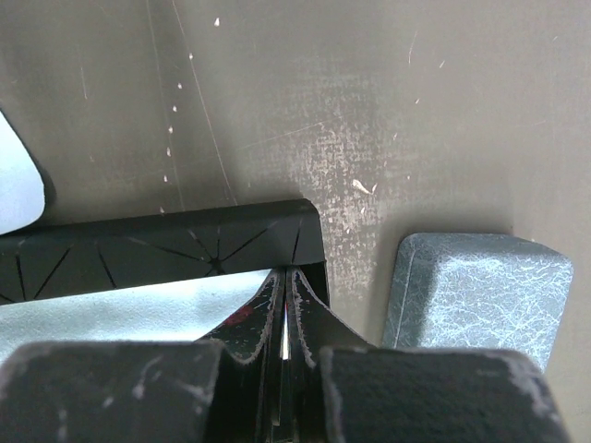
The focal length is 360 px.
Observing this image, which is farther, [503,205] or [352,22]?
[503,205]

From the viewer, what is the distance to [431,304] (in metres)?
0.143

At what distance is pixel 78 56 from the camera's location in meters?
0.131

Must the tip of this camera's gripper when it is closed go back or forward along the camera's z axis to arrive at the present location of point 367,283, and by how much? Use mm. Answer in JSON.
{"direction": "forward", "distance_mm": 26}

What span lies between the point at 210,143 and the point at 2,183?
0.267 ft

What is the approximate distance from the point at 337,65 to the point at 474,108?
0.213ft

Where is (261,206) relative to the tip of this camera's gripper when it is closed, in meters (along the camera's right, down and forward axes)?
(-0.010, -0.028, 0.000)

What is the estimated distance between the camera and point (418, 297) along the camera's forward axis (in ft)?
0.491

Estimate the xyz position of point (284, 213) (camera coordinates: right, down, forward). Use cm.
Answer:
(-0.4, -0.4, 13.4)

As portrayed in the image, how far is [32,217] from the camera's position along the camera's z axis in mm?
144

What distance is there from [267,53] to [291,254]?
0.079 metres

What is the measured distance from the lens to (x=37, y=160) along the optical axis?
0.456 feet

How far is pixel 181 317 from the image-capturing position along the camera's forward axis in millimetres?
157

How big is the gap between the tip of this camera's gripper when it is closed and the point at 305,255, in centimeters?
1.8

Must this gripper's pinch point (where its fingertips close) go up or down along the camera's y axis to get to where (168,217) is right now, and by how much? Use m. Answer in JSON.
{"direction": "up", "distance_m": 0.023}

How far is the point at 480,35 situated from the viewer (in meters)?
0.151

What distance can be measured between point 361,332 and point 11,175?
167mm

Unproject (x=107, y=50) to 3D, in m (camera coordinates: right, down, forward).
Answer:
(-0.069, -0.064, 0.132)

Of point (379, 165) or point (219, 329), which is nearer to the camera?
point (219, 329)

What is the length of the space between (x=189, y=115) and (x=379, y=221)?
9.4 cm

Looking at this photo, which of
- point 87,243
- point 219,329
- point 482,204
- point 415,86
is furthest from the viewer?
point 482,204

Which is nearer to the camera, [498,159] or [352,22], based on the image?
[352,22]

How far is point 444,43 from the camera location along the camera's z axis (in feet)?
0.492

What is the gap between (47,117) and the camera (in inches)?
5.33

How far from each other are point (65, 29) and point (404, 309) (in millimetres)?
173

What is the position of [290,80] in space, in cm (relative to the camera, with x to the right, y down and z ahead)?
(-0.2, -5.8, 14.5)

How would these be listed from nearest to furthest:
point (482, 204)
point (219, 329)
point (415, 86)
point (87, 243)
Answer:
point (219, 329), point (87, 243), point (415, 86), point (482, 204)
